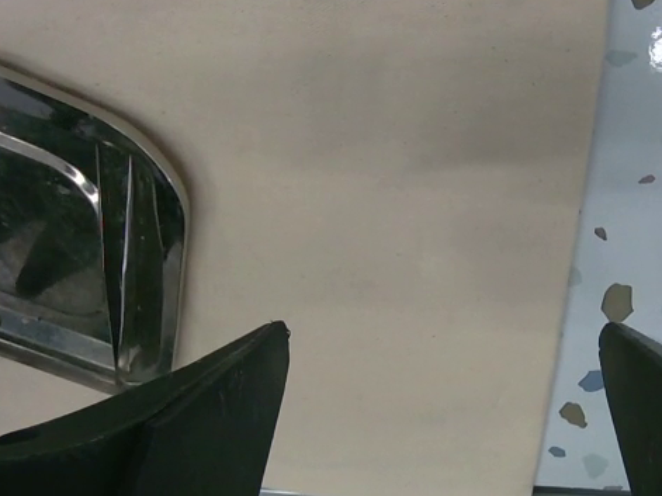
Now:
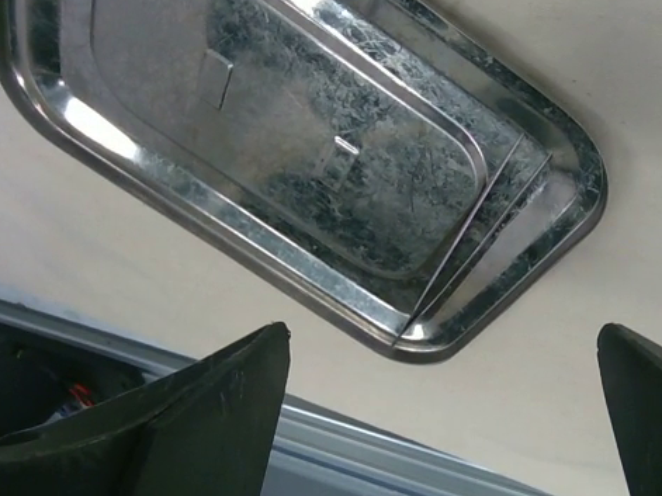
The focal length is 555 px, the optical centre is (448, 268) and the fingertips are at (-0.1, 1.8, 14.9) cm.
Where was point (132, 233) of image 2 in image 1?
out of view
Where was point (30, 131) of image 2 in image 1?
out of view
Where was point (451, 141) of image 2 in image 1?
[48, 167]
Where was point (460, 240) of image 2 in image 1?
[114, 262]
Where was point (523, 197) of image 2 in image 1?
[135, 206]
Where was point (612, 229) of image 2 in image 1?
[218, 231]
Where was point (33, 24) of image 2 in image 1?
out of view
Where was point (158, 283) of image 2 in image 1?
out of view
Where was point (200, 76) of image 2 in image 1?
out of view
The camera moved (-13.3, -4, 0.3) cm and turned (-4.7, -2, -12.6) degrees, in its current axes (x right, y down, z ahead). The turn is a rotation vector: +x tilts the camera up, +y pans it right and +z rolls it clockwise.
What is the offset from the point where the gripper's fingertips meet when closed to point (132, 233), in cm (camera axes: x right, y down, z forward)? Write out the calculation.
Same point in image 1: out of view, so can't triangulate
Depth: about 30.5 cm
Right of the camera: about -17.6 cm
Down from the camera: about -1.9 cm
Offset = (right, down, depth) - fingertips = (-17.6, -1.9, 30.5) - (-0.1, 1.8, 14.9) = (-17.5, -3.7, 15.6) cm
If I closed now, would that point be between the fingertips? no
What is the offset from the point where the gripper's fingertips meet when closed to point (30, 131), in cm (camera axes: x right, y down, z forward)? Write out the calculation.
Same point in image 1: out of view, so can't triangulate
Depth: about 27.8 cm
Right of the camera: about -21.3 cm
Down from the camera: about -7.0 cm
Offset = (right, down, depth) - fingertips = (-21.3, -7.0, 27.8) - (-0.1, 1.8, 14.9) = (-21.2, -8.8, 12.9) cm
If I closed now, would that point be between the fingertips? no
